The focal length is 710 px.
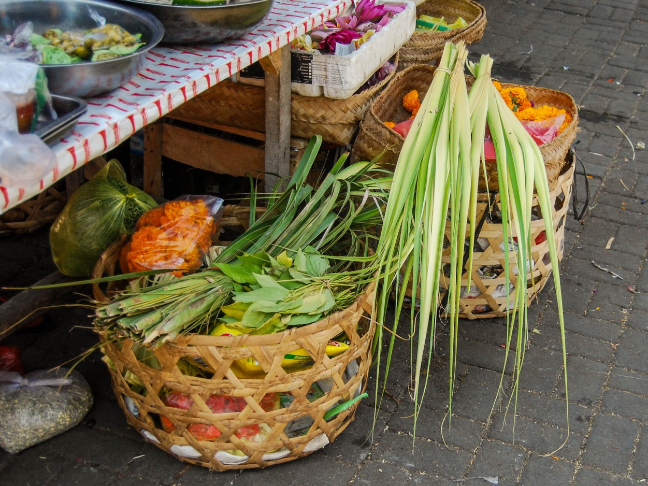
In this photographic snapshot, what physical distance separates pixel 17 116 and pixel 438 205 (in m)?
1.08

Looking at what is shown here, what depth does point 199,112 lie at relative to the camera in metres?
2.80

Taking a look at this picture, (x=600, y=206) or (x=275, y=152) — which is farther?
(x=600, y=206)

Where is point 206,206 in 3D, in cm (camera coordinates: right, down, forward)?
(-39, -12, 236)

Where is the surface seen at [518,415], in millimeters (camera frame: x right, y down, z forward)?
(648, 575, 2345)

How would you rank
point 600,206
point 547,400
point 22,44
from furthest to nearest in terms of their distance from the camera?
point 600,206
point 547,400
point 22,44

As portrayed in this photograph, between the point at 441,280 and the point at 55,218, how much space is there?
5.61ft

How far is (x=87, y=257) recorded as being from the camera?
92.4 inches

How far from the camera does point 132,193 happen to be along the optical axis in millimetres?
2435

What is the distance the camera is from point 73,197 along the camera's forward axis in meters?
2.37

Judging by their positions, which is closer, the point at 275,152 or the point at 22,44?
the point at 22,44

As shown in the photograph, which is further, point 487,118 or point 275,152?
point 275,152

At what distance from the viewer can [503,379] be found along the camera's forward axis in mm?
2513

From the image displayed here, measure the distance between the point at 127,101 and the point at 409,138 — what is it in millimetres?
813

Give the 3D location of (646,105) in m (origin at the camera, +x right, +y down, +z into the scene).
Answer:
(2.16, -0.92, 4.69)

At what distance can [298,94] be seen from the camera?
264 cm

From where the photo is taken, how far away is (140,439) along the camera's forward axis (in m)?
2.20

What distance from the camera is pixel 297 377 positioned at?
1.88 metres

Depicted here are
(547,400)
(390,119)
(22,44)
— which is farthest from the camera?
(390,119)

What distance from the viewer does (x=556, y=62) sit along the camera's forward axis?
17.4 feet

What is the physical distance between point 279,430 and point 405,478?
1.43 ft

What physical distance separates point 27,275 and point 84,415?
89 centimetres

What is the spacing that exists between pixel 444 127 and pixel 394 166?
474 millimetres
